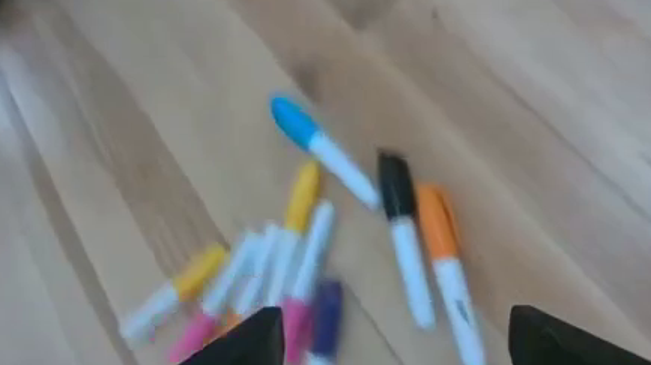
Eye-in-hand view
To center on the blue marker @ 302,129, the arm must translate left.
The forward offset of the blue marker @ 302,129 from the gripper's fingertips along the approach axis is 166 millimeters.
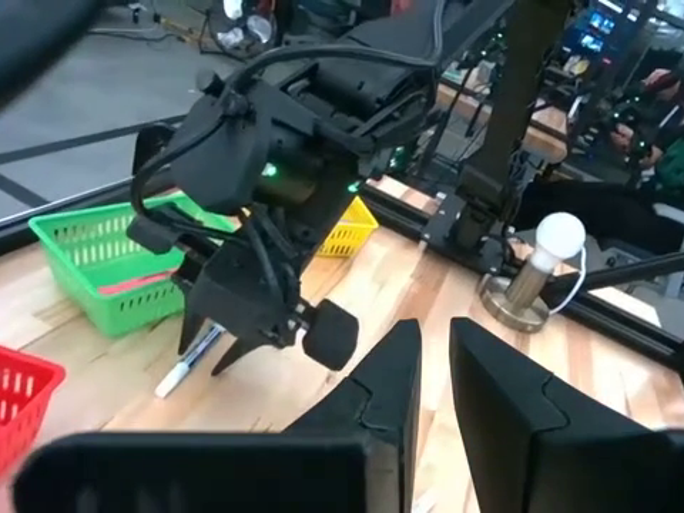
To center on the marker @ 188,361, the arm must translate left.
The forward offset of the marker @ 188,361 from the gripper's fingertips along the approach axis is 230 millimeters.
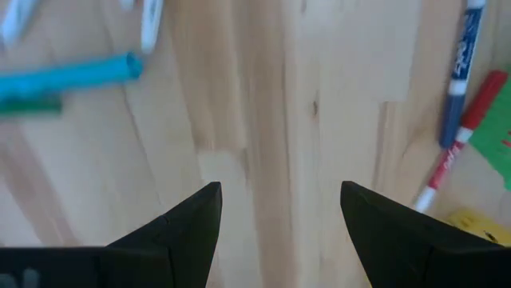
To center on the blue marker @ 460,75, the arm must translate right.
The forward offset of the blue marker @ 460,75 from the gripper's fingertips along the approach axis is 101 millimeters.
